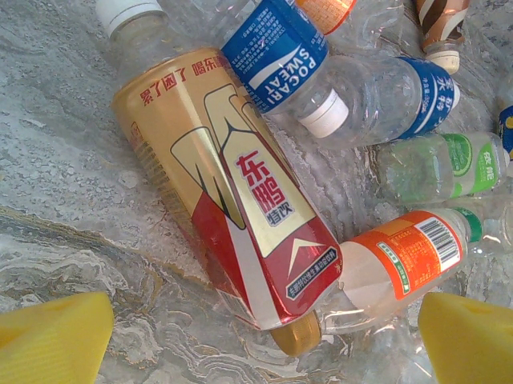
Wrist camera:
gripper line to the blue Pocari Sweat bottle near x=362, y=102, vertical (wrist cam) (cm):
up 3.7
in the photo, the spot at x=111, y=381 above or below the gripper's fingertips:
below
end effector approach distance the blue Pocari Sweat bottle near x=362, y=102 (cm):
14.0
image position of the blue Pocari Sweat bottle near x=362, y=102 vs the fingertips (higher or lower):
higher
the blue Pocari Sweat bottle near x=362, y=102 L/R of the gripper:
right
